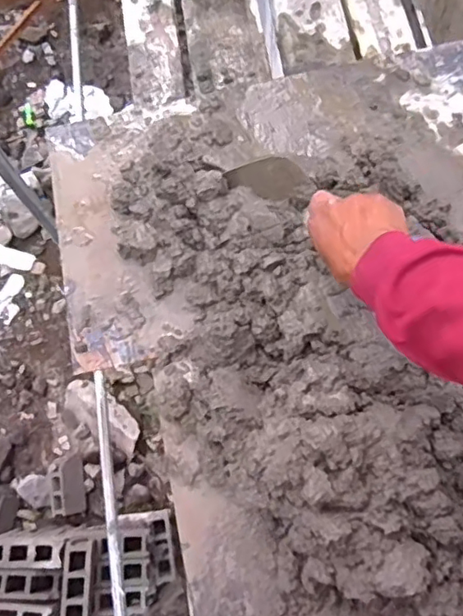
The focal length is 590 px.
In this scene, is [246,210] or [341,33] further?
[341,33]

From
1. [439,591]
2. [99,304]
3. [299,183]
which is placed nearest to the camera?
[439,591]

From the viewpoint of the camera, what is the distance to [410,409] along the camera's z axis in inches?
25.25

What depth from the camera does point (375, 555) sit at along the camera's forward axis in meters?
0.61

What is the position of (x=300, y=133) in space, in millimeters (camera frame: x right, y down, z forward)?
(98, -248, 817)

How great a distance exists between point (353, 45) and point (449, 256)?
1.760ft

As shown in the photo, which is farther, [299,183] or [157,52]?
[157,52]

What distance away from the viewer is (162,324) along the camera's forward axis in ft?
2.53

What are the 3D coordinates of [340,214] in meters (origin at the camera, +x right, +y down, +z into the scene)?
(0.109, -0.094, 0.585)

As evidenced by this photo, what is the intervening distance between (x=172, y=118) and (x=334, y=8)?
31.5 centimetres

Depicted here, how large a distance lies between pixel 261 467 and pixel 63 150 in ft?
1.72

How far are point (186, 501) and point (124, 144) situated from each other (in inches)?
19.24

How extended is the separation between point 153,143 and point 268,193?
7.71 inches

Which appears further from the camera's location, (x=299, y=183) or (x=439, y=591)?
(x=299, y=183)

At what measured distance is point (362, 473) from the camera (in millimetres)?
635

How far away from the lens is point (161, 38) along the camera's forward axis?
896 millimetres

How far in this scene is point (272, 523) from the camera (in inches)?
27.57

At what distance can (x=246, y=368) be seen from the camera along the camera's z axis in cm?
71.5

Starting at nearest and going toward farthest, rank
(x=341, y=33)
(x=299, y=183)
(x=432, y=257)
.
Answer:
(x=432, y=257)
(x=299, y=183)
(x=341, y=33)

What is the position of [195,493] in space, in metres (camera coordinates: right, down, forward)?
(-0.042, 0.220, 0.714)

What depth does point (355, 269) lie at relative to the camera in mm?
530

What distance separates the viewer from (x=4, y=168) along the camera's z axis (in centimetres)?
170.8

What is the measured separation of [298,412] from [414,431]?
124 millimetres
